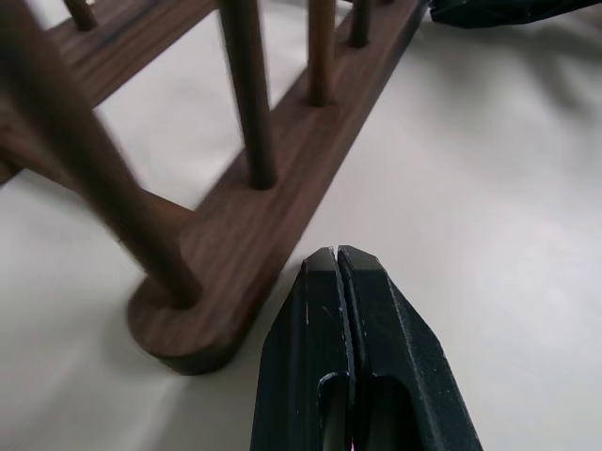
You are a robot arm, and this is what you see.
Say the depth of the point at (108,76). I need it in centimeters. It's 16.0 centimeters away.
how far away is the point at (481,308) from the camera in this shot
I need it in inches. 4.0 inches, roughly.
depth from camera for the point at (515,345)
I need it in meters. The point at (515,345) sits about 0.096 meters away.
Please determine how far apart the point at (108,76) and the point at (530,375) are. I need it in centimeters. Close to 18.7 centimeters.
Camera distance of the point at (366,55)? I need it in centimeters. Estimated at 13.9 centimeters.
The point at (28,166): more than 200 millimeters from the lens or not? No
